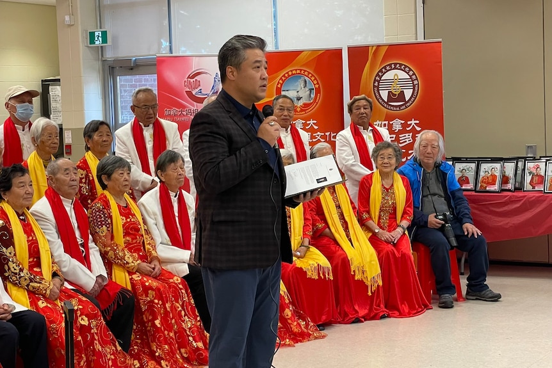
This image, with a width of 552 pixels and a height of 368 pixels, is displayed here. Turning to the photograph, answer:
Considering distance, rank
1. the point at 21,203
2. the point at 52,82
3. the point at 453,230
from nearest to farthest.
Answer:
the point at 21,203 → the point at 453,230 → the point at 52,82

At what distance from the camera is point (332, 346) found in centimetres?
408

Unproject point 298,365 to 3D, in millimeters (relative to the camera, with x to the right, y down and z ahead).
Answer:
(121, 962, 3719)

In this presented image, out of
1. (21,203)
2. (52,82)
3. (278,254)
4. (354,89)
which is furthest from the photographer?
(52,82)

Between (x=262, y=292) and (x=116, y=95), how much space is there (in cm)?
665

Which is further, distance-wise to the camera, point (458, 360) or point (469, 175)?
point (469, 175)

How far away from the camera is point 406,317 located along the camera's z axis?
4.73 metres

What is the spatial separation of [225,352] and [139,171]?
2.74 meters

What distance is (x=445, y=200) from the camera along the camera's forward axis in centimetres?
543

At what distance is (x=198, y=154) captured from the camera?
2111mm

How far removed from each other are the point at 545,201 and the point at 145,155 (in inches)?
126

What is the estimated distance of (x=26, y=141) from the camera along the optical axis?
5.24 metres

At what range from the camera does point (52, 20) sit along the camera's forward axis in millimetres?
9914

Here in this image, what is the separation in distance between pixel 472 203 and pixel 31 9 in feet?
22.3

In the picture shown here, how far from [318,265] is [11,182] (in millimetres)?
2028

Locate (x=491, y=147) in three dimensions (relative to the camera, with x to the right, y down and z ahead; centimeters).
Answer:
(200, -34, 650)

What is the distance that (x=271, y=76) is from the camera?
6.45m

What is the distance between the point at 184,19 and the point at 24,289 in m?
5.31

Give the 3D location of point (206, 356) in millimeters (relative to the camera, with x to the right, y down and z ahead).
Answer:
(-369, 918, 3719)

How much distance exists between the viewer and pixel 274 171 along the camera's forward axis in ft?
7.12

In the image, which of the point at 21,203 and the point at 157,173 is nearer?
the point at 21,203

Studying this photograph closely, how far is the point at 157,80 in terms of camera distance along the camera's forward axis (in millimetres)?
6488

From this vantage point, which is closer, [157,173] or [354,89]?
[157,173]
